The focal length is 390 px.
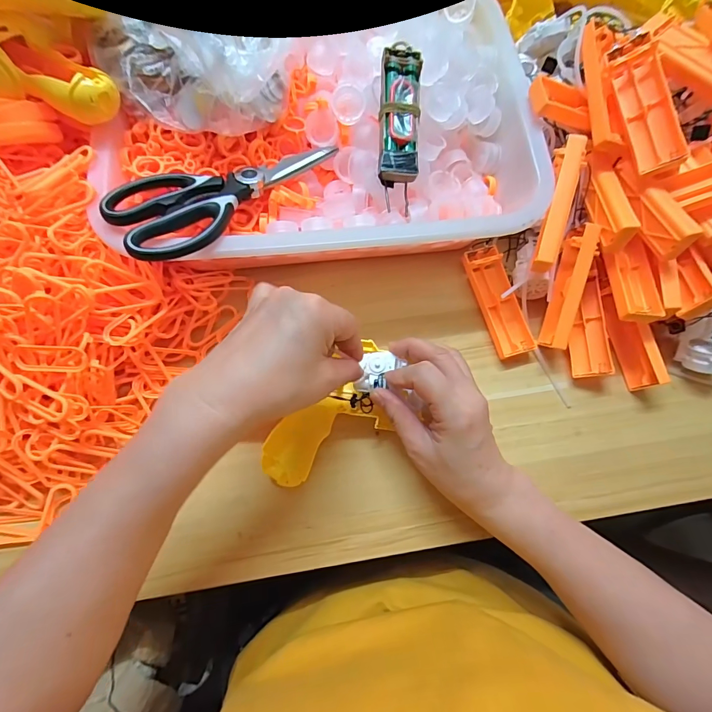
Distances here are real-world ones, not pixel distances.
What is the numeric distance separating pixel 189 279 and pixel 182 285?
0.056 feet

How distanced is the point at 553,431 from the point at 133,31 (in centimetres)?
48.2

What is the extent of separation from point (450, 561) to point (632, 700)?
0.18 m

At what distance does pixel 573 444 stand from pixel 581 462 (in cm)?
1.6

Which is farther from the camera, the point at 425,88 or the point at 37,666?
the point at 425,88

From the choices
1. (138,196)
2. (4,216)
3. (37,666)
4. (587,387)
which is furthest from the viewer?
(587,387)

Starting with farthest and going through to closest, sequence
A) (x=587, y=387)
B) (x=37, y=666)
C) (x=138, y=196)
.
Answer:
1. (x=587, y=387)
2. (x=138, y=196)
3. (x=37, y=666)

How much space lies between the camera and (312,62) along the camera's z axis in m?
0.37

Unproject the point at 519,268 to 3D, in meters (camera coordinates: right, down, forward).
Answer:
(0.152, -0.081, 0.366)

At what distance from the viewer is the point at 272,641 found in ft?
1.08

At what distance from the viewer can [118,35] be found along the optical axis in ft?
1.04

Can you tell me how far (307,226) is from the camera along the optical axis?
1.073 ft

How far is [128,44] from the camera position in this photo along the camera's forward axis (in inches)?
12.28

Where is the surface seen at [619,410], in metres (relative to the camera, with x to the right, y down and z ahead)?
(0.245, 0.051, 0.367)

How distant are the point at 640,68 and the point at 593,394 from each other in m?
0.28

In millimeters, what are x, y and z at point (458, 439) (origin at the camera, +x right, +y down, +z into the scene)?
(72, 58, 276)

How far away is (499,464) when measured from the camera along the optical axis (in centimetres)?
29.8

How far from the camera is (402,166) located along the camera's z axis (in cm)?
32.2

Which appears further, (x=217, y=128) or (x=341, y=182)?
(x=341, y=182)

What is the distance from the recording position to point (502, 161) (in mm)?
378

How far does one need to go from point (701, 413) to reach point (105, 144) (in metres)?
0.57

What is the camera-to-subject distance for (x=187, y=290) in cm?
35.7

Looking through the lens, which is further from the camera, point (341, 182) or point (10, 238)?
point (341, 182)
